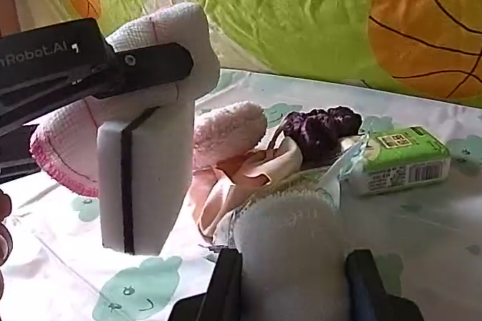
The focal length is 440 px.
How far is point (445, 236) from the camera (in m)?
0.25
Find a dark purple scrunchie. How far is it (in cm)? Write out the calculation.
Pixel: (316, 129)
Opposite edges: (292, 139), (358, 132)
Span in pixels = √((358 - 292)² + (139 - 132)²) = 66 px
Real span ≈ 4.9 cm
Distance from the camera = focal length × real span / span in pixels = 440 × 4.9 / 66 = 32.7 cm
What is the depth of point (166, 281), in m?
0.24
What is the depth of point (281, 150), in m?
0.31
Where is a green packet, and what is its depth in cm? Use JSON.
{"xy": [400, 158], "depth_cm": 28.5}
